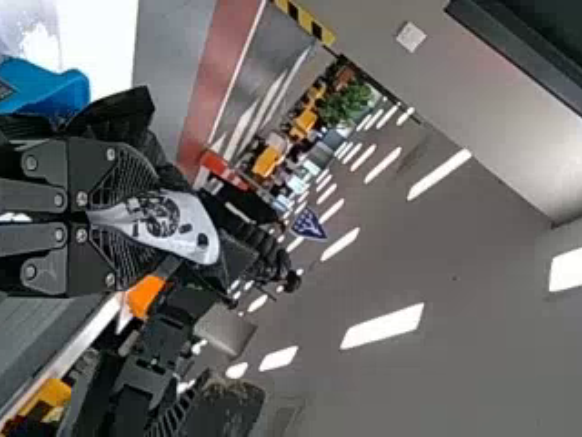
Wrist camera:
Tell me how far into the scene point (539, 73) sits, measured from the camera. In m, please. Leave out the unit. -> 1.45
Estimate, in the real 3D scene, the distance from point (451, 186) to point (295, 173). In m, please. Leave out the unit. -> 3.91
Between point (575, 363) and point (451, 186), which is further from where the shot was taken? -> point (451, 186)
